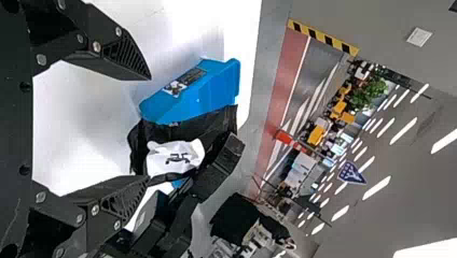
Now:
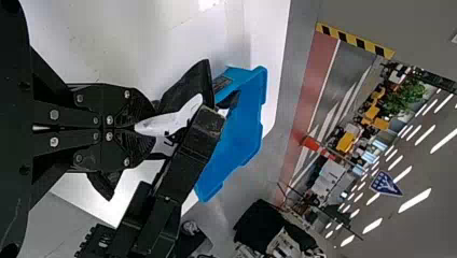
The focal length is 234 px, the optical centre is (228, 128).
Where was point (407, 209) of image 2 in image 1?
[371, 196]
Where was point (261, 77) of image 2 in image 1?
[234, 69]
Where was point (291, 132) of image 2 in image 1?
[265, 127]
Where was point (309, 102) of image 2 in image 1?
[282, 98]
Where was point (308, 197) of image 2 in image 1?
[282, 189]
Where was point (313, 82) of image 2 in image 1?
[285, 77]
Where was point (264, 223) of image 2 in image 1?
[240, 215]
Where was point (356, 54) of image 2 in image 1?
[325, 51]
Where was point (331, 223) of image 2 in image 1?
[303, 212]
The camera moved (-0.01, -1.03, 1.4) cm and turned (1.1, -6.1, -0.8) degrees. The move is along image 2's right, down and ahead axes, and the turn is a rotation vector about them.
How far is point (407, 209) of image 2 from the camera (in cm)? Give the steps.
In image 1: (371, 196)
Lens distortion: small
Without the rotation = (371, 196) rotated by (-1.1, 6.1, 0.8) degrees = (408, 209)
Shift in x = 408 - 407 = 1 px, too small to triangulate
Depth ≈ 482.5 cm
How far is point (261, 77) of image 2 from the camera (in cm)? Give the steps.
In image 1: (234, 69)
Lens distortion: small
Without the rotation = (234, 69) rotated by (-1.1, 6.1, 0.8) degrees = (260, 74)
Shift in y = 74 - 77 = -3 px, too small to triangulate
Depth ≈ 47.9 cm
